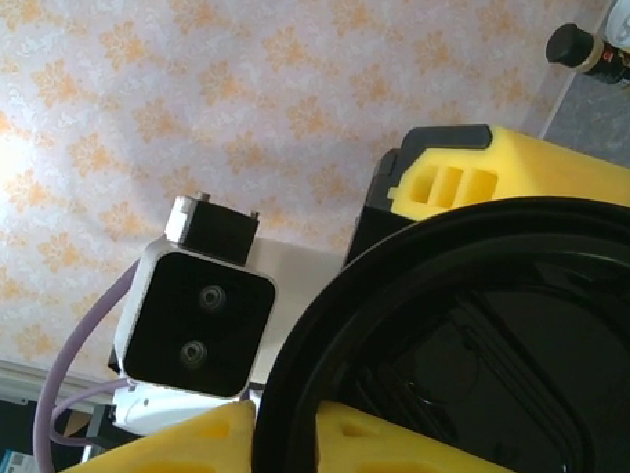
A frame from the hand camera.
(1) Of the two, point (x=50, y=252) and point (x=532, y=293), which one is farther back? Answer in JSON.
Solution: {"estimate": "point (x=50, y=252)"}
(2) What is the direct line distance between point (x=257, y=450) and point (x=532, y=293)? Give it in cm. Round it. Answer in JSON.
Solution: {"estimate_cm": 6}
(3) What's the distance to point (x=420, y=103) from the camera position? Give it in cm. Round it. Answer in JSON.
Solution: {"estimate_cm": 73}
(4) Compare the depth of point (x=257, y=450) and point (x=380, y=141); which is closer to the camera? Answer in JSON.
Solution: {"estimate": "point (x=257, y=450)"}
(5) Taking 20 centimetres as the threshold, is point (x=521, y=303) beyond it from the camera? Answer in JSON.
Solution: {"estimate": false}
